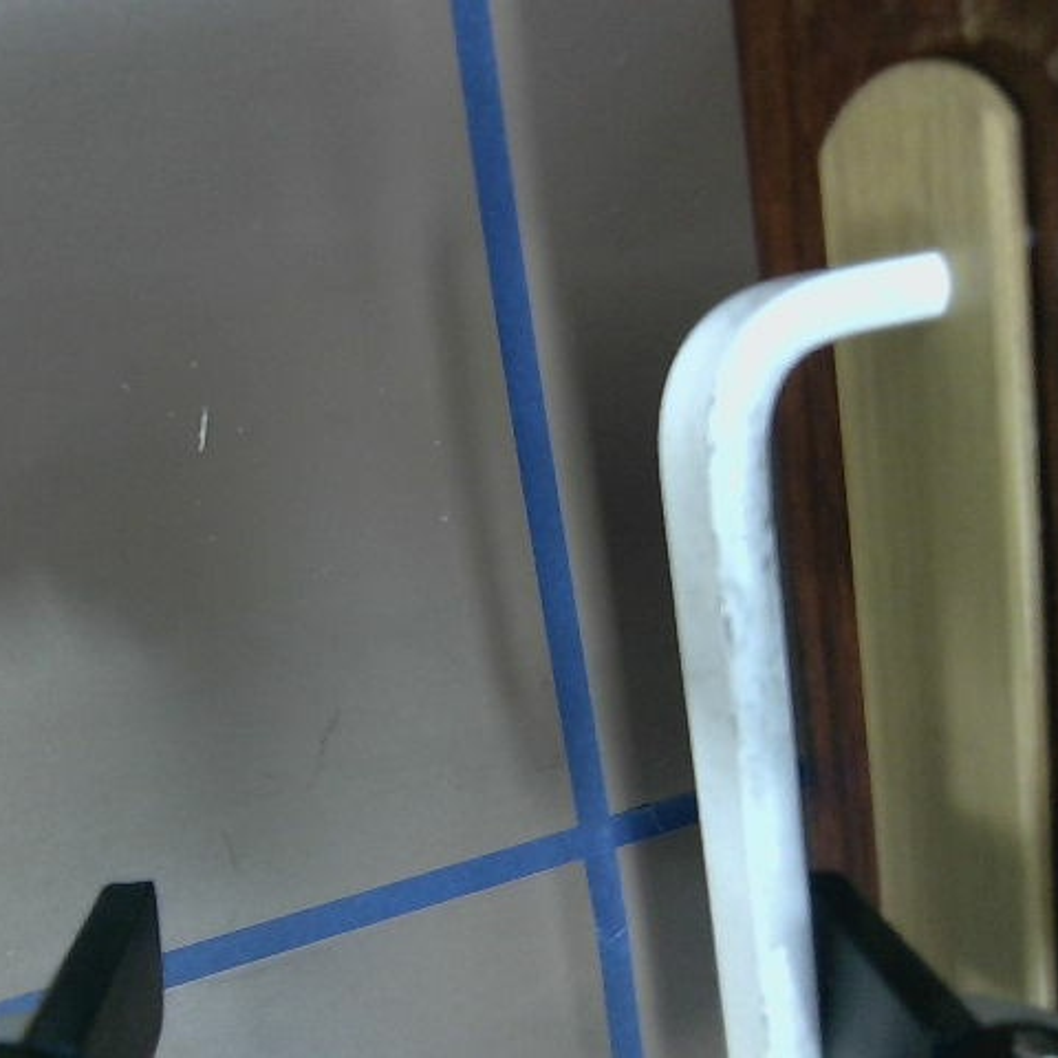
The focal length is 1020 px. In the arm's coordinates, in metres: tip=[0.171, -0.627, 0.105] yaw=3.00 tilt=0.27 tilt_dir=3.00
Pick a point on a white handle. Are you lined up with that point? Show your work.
White handle: at (737, 358)
Going straight down, the gripper lands at: (322, 712)
Offset right in the image ≈ 0.016 m
Offset up in the image ≈ 0.081 m
Image right, in the arm's axes = (cos(yaw), sin(yaw)) = (cos(3.00), sin(3.00)) = (-0.990, 0.141)
Image up, in the arm's axes = (-sin(yaw), cos(yaw)) = (-0.141, -0.990)
Move = offset right × image right + offset up × image up = 0.016 × (-0.990, 0.141) + 0.081 × (-0.141, -0.990) = (-0.027, -0.078) m
Target = tip + move = (0.171, -0.627) + (-0.027, -0.078) = (0.144, -0.705) m
Distance to move = √((-0.027)² + (-0.078)²) = 0.083 m
Lined up (within 0.02 m)? 0.083 ≥ 0.02, so no
